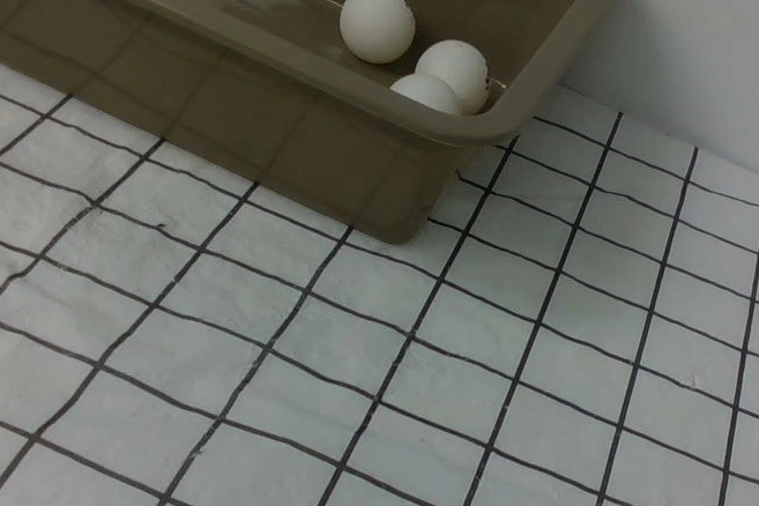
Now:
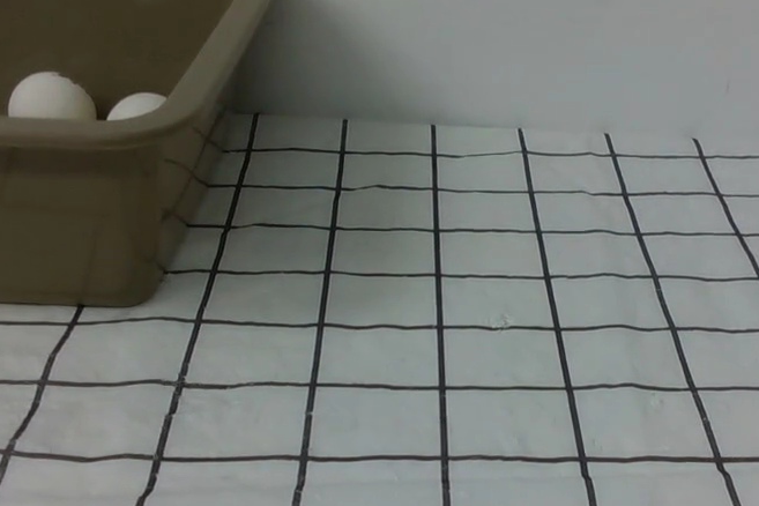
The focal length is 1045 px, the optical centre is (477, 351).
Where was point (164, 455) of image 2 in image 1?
[382, 399]
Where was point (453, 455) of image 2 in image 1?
[609, 496]
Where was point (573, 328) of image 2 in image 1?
[749, 413]
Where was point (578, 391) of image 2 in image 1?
[733, 477]
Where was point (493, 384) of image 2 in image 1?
[663, 440]
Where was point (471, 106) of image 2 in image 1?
[739, 145]
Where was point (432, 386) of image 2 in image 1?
[612, 421]
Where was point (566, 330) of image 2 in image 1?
[742, 412]
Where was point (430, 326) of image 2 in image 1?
[628, 360]
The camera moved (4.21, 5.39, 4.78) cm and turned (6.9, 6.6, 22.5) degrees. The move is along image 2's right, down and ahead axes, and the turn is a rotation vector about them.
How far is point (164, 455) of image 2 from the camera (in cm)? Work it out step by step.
Same point in image 1: (382, 399)
Lens distortion: small
With the camera's turn undone = (382, 399) rotated by (-6.9, -6.6, -22.5) degrees = (311, 583)
Parallax in x = 311 − 164 = 147 px
Pixels from centre = 311 − 477 = -166 px
Depth = (focal length × move right − pixels from centre × move ahead) / parallax = (1045 × 4.21 − (-166) × 4.78) / 147 = (4399.45 − (-793.48)) / 147 = 5192.93 / 147 = 35.3 cm
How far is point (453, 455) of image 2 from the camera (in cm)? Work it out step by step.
Same point in image 1: (609, 496)
Lens distortion: small
With the camera's turn undone = (609, 496) rotated by (-6.9, -6.6, -22.5) degrees = (563, 582)
Parallax in y = 582 − 455 = 127 px
Pixels from centre = 582 − 351 = 231 px
Depth = (focal length × move down − pixels from centre × move ahead) / parallax = (1045 × 5.39 − 231 × 4.78) / 127 = (5632.55 − 1104.18) / 127 = 4528.37 / 127 = 35.7 cm
